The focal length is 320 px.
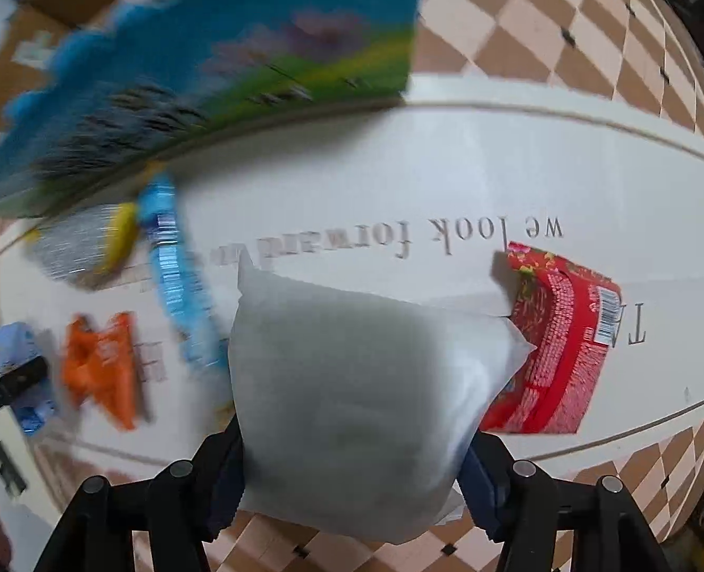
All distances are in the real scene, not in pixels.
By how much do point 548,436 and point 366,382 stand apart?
0.442 feet

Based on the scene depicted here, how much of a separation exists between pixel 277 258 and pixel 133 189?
11.6 centimetres

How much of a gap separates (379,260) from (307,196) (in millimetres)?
48

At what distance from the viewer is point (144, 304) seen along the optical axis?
0.167 meters

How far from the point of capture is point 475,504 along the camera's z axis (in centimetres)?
6.9

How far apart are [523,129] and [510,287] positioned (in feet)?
0.293

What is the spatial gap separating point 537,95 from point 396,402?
0.608 ft

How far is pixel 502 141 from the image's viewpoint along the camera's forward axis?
14.6 centimetres

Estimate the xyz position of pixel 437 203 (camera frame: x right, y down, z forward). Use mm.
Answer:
(41, -41, 150)

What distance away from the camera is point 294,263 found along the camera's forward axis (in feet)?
0.517

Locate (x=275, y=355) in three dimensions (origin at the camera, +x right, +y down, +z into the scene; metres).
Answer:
(-0.022, 0.020, 0.089)

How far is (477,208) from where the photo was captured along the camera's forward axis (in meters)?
0.148

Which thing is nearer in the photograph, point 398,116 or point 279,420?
point 279,420

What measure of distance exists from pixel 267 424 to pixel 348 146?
5.24 inches

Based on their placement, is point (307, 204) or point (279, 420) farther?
point (307, 204)

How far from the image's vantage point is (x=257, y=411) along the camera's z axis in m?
0.087

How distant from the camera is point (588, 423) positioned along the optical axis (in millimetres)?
140

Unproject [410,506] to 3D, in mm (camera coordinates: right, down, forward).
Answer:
(18, 68, 82)

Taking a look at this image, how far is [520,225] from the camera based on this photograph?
14.5 cm

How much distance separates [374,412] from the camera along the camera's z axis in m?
0.083

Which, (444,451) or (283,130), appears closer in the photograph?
(444,451)
